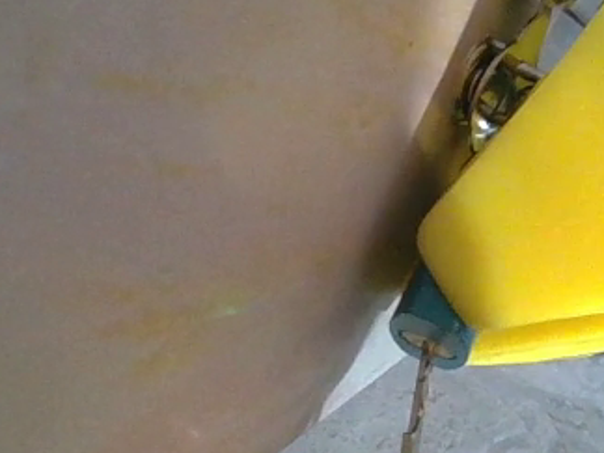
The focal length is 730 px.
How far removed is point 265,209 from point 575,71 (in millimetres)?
34

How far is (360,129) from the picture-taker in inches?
3.23

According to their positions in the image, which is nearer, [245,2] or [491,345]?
[245,2]

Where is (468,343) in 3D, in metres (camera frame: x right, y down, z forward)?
(0.020, 0.014, 0.086)

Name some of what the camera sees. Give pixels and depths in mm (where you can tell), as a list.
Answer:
- thin metal key (412, 431)
- padlock (431, 332): 85 mm

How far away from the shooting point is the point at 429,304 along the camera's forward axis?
8.5cm

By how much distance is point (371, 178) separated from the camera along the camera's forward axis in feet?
0.289

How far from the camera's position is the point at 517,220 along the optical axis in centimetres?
7.2

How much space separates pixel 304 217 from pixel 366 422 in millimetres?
208

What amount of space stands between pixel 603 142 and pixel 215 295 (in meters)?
0.042

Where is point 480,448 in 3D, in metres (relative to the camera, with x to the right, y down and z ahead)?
(0.078, 0.097, 0.312)

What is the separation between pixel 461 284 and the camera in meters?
0.077

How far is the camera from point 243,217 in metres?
0.075

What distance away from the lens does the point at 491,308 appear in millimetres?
75

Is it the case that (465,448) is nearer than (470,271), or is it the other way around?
(470,271)

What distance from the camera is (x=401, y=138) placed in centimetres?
8.9

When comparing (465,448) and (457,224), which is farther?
(465,448)
